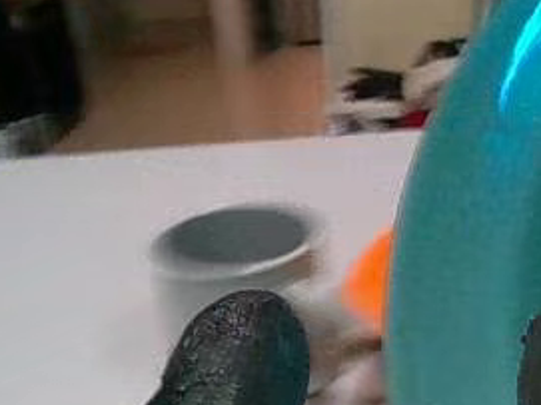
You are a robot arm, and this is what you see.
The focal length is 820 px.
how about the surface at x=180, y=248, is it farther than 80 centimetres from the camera No
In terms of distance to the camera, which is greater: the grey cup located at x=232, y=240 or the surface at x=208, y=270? The farther one is the grey cup located at x=232, y=240.
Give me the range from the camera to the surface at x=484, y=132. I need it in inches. Looks like 5.4 inches.
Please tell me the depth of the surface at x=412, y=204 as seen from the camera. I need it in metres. That's 0.139 metres.
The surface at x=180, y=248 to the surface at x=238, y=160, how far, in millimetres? Estimated: 464 millimetres.
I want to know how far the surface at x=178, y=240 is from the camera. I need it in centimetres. I'd estimate 40.8 centimetres.
